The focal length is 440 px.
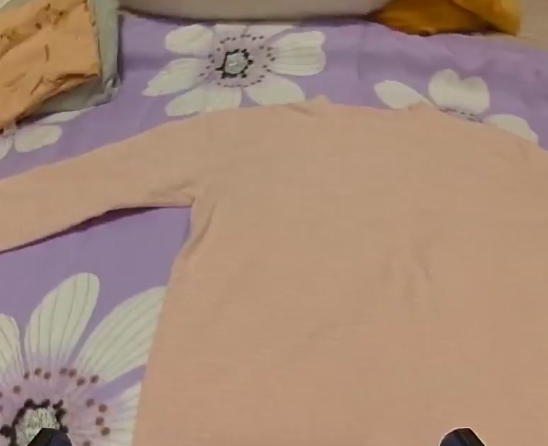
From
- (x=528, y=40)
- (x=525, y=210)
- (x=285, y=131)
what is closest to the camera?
(x=525, y=210)

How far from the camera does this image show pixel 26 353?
268mm

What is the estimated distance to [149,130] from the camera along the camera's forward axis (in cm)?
47.0

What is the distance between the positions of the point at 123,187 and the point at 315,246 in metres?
0.189

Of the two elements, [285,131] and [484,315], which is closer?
[484,315]

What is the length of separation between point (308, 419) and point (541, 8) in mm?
1086

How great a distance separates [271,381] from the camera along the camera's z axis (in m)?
0.255

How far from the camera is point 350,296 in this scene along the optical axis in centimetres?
30.3

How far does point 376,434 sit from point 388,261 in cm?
13.8

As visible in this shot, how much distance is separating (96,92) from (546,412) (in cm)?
59.7

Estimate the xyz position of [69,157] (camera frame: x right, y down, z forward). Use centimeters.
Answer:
(-22.7, -8.2, 45.0)

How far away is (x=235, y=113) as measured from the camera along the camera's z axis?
1.605 feet

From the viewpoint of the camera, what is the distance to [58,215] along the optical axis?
1.213ft

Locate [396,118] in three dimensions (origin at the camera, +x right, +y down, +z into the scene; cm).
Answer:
(14.2, -12.6, 48.9)

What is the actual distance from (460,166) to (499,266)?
5.48 inches

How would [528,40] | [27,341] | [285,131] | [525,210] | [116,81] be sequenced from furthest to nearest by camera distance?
[528,40], [116,81], [285,131], [525,210], [27,341]

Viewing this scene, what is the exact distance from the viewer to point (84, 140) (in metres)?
0.473

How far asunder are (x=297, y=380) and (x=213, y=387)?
53 mm

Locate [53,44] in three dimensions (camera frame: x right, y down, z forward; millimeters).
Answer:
(-290, -257, 504)

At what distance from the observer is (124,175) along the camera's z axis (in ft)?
1.335

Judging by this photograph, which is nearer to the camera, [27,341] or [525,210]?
[27,341]

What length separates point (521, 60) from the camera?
528mm

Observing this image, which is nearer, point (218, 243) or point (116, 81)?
point (218, 243)
